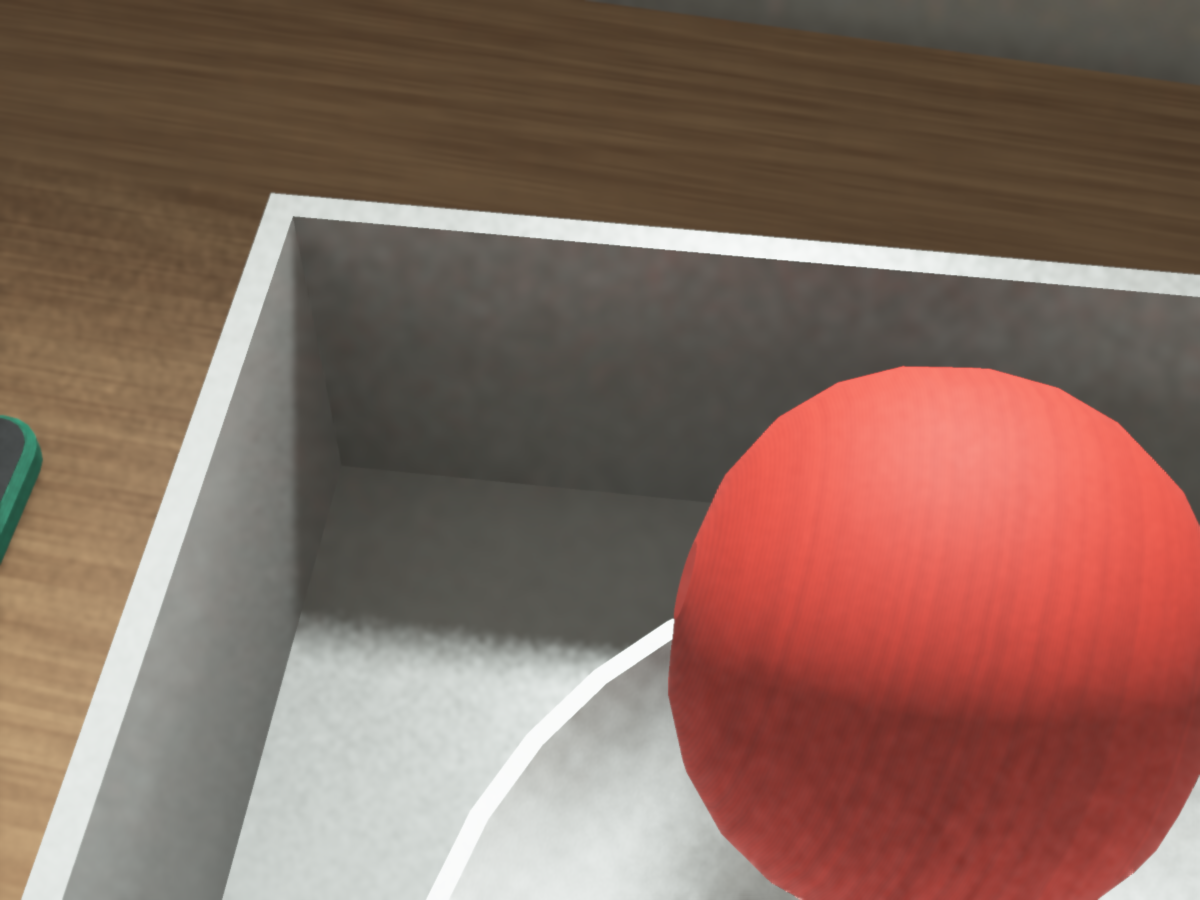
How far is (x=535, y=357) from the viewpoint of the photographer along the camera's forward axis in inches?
12.32

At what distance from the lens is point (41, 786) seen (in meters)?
0.305

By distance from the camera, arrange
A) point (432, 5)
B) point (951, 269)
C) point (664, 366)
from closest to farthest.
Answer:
point (951, 269) → point (664, 366) → point (432, 5)

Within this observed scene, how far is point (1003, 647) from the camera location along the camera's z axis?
0.651ft

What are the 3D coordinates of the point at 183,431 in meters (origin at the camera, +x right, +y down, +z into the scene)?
(-0.090, -0.004, 0.357)

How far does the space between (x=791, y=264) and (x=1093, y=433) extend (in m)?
0.080

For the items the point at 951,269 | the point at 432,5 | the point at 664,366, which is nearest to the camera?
the point at 951,269

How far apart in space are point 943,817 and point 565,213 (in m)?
0.228

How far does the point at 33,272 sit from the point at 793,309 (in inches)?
7.52

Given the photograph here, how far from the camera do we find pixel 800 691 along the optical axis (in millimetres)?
206

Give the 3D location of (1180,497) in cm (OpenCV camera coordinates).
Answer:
(7.8, 0.6, 22.3)

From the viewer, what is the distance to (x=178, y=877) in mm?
262

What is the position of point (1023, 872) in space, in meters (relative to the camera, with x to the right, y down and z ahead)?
(0.053, 0.053, 0.207)

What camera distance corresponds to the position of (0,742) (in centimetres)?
31.1

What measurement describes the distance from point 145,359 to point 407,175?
0.266 feet

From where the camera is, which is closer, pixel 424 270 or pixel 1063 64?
pixel 424 270

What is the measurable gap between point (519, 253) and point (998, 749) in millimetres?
132

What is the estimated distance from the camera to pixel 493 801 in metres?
0.252

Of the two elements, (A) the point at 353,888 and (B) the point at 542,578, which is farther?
(B) the point at 542,578

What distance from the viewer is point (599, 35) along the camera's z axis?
441 millimetres

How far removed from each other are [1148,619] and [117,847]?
143mm

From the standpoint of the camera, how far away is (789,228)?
15.59 inches

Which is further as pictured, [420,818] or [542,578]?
[542,578]
